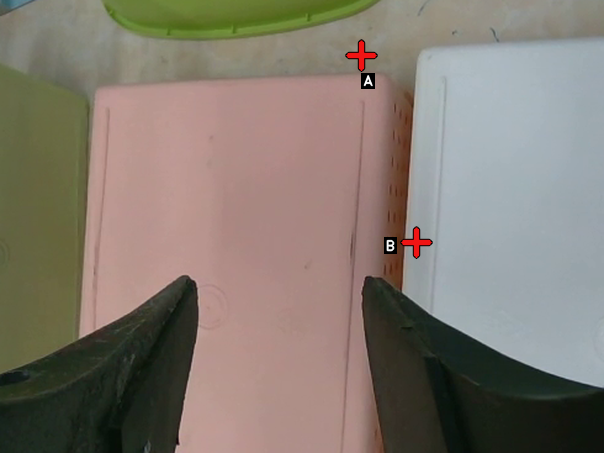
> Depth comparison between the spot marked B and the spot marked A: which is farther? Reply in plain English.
The spot marked A sits farther back.
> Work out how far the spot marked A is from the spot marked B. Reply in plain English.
About 6.3 in apart.
